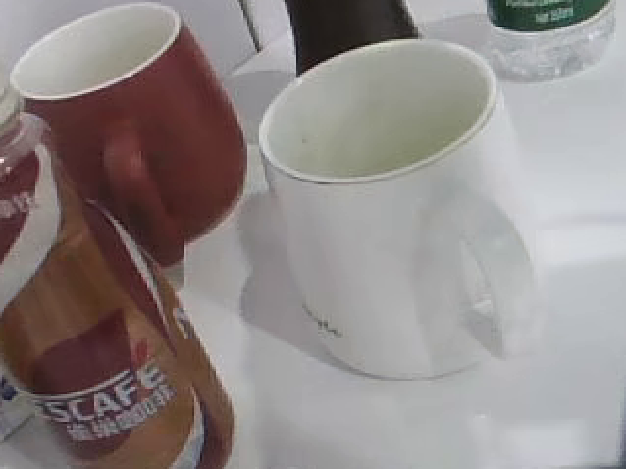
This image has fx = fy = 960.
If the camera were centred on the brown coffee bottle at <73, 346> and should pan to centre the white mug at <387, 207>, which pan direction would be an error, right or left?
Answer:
left
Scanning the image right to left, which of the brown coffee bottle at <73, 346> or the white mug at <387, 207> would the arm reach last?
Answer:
the brown coffee bottle
